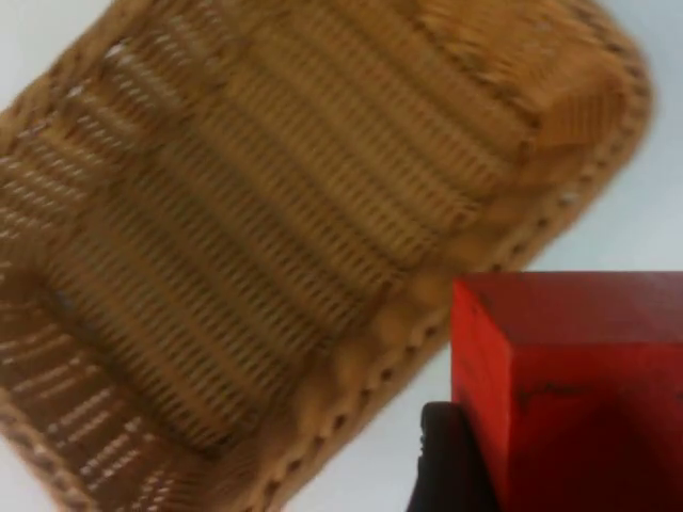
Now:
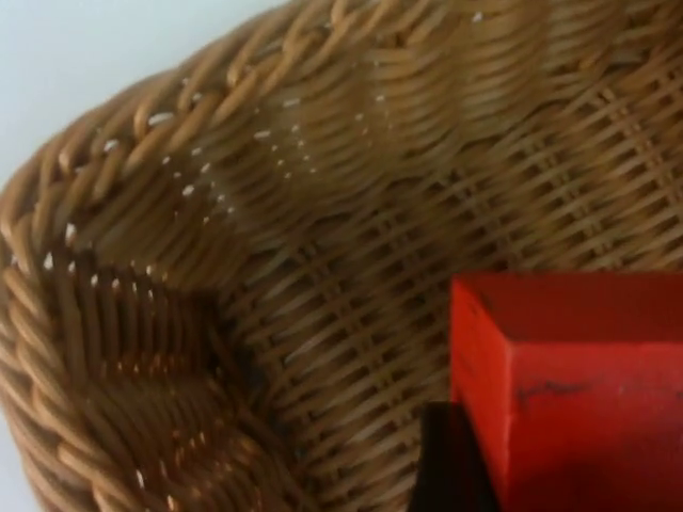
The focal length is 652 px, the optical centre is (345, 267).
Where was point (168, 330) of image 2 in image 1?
[2, 288]
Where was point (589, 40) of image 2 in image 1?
[187, 78]
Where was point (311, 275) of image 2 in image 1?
[83, 244]
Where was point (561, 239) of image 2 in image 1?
[213, 189]
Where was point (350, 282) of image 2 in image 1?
[105, 242]
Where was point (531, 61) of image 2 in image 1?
[152, 101]
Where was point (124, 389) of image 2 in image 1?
out of view
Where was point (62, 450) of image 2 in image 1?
out of view
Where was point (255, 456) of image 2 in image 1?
[69, 342]
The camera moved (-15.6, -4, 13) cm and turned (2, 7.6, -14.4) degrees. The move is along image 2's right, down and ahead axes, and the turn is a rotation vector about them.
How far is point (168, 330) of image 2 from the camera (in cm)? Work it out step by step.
In image 1: (2, 288)
Lens distortion: small
Without the rotation = (2, 288) rotated by (-2, -7.6, 14.4) degrees = (-113, 209)
Disparity in x = -113 - 168 = -281 px
Pixels from centre = -113 - 345 = -458 px
Depth = (focal length * move right - pixels from centre * move ahead) / disparity = (652 * (-15.6) - (-458) * 13) / (-281) = (-10171.2 - (-5954)) / (-281) = -4217.2 / (-281) = 15.0 cm
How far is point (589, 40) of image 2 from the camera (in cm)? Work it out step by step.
In image 1: (187, 78)
Lens distortion: small
Without the rotation = (187, 78) rotated by (-2, -7.6, 14.4) degrees = (147, 51)
Disparity in x = 147 - 589 = -442 px
Pixels from centre = 147 - 345 = -198 px
Depth = (focal length * move right - pixels from centre * move ahead) / disparity = (652 * (-15.6) - (-198) * 13) / (-442) = (-10171.2 - (-2574)) / (-442) = -7597.2 / (-442) = 17.2 cm
